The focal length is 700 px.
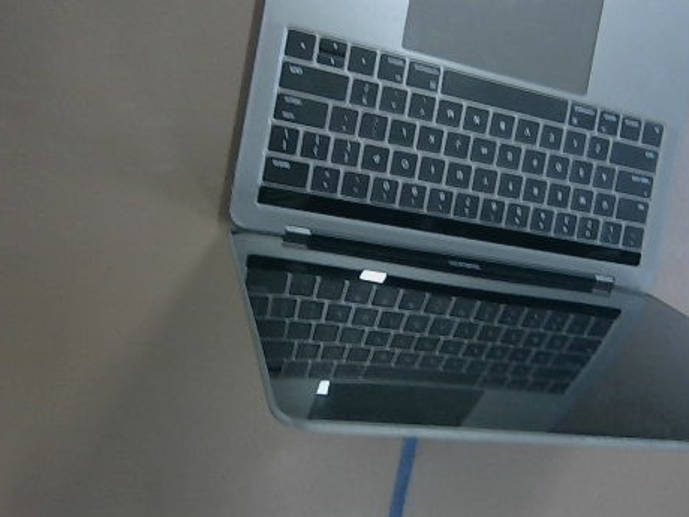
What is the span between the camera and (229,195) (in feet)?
1.348

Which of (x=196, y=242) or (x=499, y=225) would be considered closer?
(x=196, y=242)

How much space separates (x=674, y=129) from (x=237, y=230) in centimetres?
31.7

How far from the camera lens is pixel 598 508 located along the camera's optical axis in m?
0.510

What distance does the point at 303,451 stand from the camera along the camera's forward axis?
1.448 feet

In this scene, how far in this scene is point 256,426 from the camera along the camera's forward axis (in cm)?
43.1

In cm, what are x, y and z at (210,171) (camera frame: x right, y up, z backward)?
(-7.7, 5.0, -40.7)

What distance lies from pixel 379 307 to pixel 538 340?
0.082 metres

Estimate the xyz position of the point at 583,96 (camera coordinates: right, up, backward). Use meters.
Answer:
(0.162, 0.110, -0.461)

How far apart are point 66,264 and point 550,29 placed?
1.083 feet

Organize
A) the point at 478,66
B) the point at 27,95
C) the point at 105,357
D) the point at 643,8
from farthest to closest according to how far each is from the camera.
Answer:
1. the point at 643,8
2. the point at 478,66
3. the point at 105,357
4. the point at 27,95

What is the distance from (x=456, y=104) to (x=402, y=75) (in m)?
0.039

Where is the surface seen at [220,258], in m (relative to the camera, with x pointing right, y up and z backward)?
(-0.072, 0.000, -0.414)

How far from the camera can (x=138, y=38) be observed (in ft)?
1.274

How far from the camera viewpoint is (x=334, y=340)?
0.291 m

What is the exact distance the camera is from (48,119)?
38.1cm

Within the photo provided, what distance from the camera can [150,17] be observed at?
1.275 ft

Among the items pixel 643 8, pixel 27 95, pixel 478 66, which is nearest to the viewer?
pixel 27 95

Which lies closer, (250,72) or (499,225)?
(250,72)

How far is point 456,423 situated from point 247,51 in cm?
25.8

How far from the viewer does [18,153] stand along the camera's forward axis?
37.9 centimetres

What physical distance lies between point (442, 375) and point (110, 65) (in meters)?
0.249
